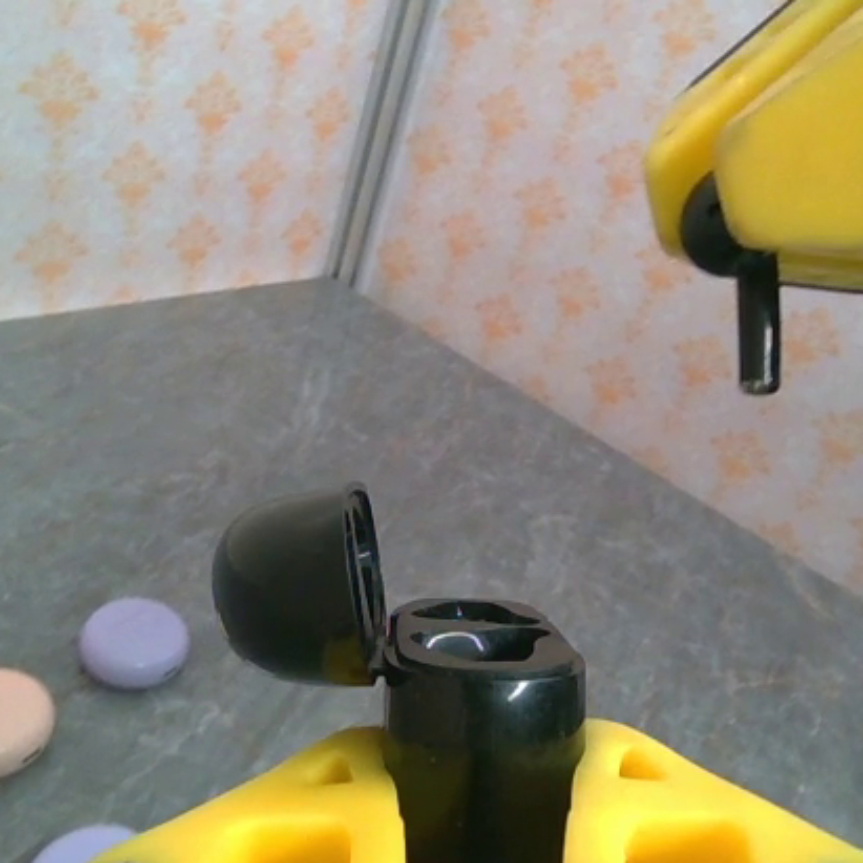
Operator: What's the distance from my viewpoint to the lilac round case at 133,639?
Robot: 388 millimetres.
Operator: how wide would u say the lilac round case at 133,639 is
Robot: 48 millimetres.
